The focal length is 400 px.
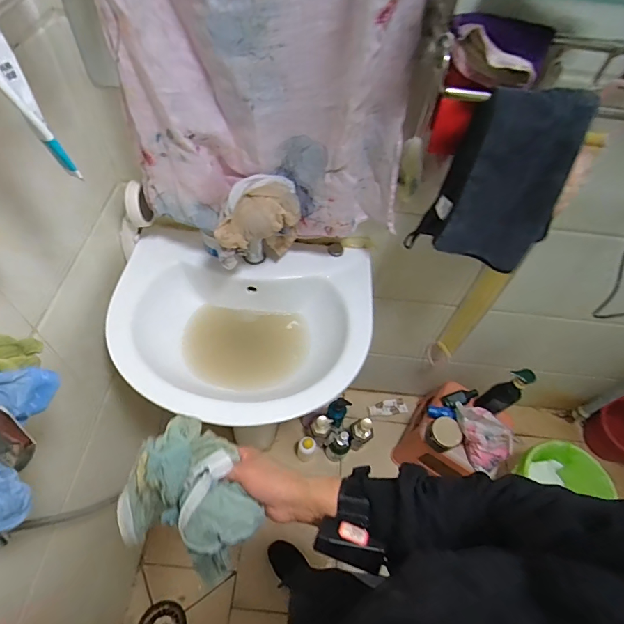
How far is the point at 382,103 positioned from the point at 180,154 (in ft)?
1.155

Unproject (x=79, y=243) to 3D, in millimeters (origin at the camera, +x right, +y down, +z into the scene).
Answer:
(-425, -125, 739)

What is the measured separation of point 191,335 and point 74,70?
52.2 centimetres

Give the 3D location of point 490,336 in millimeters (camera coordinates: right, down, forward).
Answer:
(589, 82, 1333)

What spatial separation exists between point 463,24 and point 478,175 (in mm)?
195

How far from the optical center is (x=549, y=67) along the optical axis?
667 mm

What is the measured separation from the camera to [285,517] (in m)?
0.462

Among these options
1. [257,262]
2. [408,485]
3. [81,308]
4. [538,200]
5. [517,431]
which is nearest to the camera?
[408,485]

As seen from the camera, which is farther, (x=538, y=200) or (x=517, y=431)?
(x=517, y=431)

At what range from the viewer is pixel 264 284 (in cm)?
92.6

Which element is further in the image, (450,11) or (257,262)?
(257,262)

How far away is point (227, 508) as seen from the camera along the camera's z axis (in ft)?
1.489

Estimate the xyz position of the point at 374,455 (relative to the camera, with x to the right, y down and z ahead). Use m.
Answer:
(0.226, 0.522, 1.468)

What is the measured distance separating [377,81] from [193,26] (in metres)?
0.285

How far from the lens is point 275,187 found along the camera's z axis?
0.733m

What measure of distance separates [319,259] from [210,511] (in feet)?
1.993

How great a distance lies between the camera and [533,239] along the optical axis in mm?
697

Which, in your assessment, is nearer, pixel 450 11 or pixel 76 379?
pixel 450 11

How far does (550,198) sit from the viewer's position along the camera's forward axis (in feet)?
2.134

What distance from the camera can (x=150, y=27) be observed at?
0.556 m

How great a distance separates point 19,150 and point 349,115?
0.470m

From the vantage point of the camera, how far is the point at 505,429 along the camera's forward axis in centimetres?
105.1

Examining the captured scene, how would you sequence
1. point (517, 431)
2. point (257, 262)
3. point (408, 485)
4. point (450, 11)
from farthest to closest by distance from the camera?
point (517, 431) > point (257, 262) > point (450, 11) > point (408, 485)
